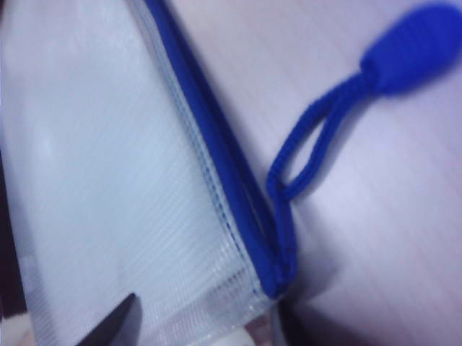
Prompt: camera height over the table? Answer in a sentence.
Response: The camera is at 7.8 centimetres.

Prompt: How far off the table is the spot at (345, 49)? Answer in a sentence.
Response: It's 0.0 centimetres up.

